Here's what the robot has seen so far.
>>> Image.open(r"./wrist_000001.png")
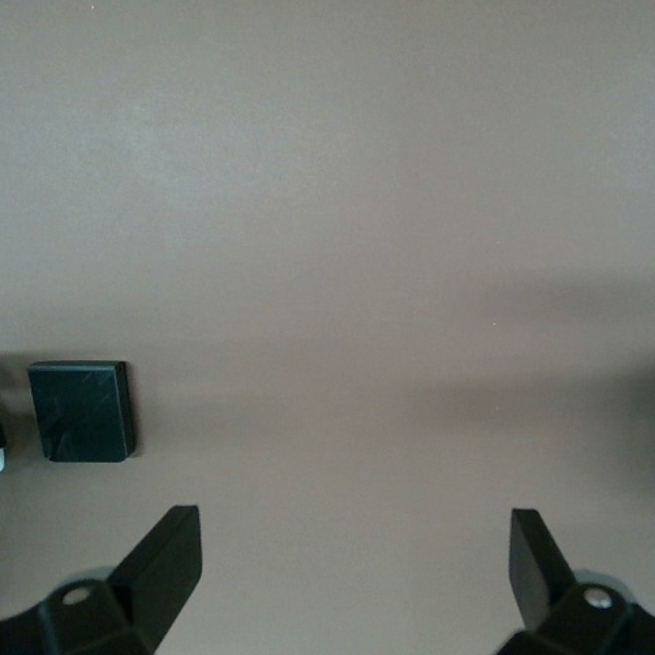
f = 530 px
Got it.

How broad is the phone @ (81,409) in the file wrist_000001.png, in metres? 0.077
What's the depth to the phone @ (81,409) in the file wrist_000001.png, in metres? 0.426
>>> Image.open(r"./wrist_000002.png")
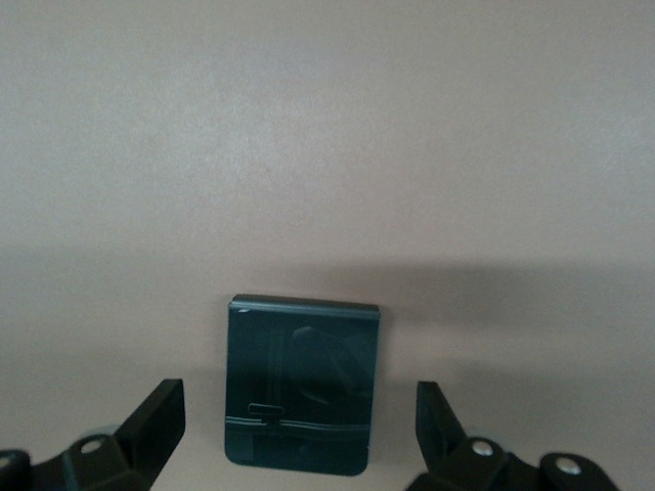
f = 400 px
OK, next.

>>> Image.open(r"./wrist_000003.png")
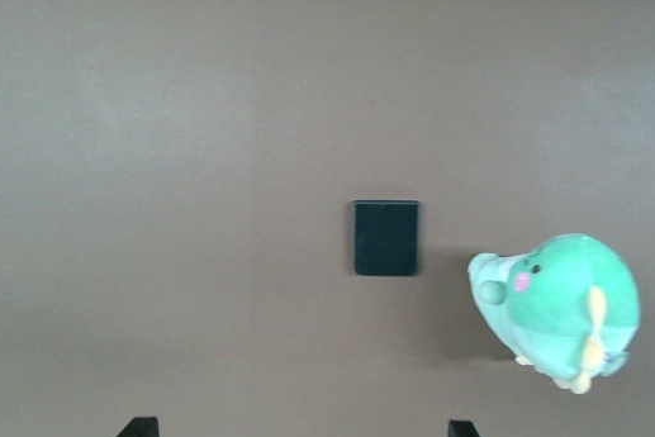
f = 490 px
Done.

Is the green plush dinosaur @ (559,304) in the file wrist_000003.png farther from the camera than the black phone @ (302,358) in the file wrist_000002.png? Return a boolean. true
